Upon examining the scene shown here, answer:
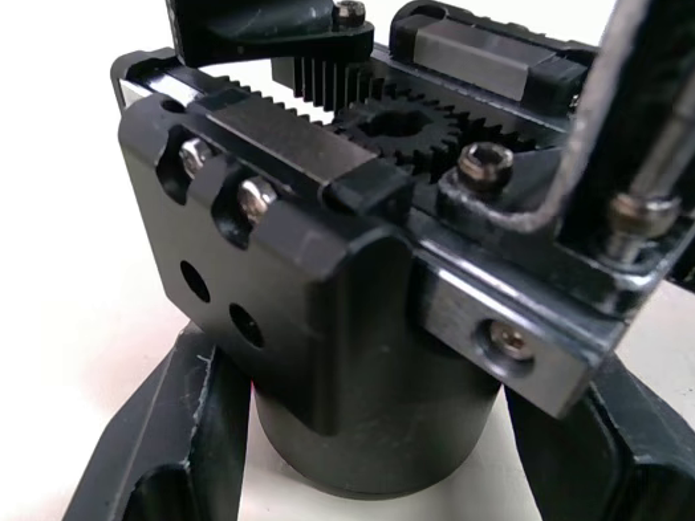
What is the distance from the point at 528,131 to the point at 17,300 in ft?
0.367

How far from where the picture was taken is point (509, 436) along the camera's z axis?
9.8cm

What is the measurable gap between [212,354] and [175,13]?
4.5 centimetres

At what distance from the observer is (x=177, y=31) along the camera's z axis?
0.221 feet

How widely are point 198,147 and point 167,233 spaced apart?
12 mm

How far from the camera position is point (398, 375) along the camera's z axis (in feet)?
0.202

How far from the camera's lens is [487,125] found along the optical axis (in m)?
0.067

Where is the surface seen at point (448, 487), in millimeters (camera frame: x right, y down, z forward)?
(18, 40, 92)

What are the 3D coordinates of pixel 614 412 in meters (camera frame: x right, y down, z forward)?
(0.032, 0.018, 0.063)

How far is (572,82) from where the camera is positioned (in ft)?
0.216

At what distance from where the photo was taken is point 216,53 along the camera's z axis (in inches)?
2.70

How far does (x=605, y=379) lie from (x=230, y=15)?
67mm

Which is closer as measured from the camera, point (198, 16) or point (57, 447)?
point (198, 16)

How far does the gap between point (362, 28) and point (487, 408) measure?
2.38 inches

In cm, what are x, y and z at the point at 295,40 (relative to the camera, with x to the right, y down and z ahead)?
(-0.7, -3.0, 7.2)

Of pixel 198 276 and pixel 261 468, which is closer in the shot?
pixel 198 276

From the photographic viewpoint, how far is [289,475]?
3.60 inches

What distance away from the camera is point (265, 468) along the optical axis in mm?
92

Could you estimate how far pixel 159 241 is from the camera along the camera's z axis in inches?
2.60

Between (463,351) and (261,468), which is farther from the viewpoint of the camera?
(261,468)

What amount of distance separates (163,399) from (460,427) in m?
0.044
